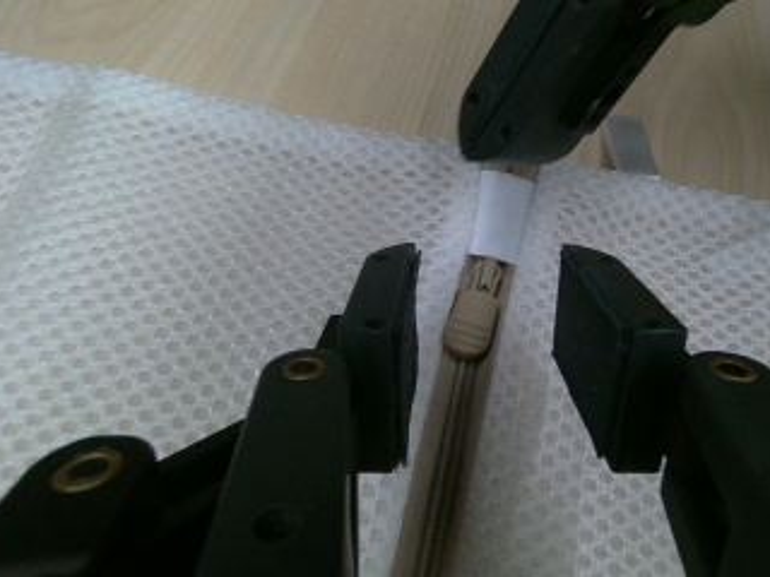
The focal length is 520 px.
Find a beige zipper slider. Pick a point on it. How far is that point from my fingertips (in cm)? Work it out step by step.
Where the fingertips would meet: pixel (499, 298), depth ≈ 11.2 cm
Beige zipper slider: pixel (472, 323), depth ≈ 13.1 cm
Forward = object depth − fingertip depth = 13.1 − 11.2 = 1.9 cm
Right of the fingertips ≈ -0.5 cm
Down from the fingertips ≈ 0.7 cm
Straight-line distance = √(forward² + right² + down²) = √(1.9² + (-0.5)² + 0.7²) = 2.1 cm
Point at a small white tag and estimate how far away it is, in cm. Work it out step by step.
Location: (506, 191)
Edges: (479, 212), (524, 221)
Size in pixels = √((524 − 479)² + (221 − 212)²) = 46 px
Actual size ≈ 1.3 cm
Depth = focal length × actual size ÷ size in pixels = 520 × 1.3 ÷ 46 = 14.7 cm
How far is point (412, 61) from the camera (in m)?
0.165
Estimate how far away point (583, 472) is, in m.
0.122
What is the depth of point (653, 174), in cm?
15.6
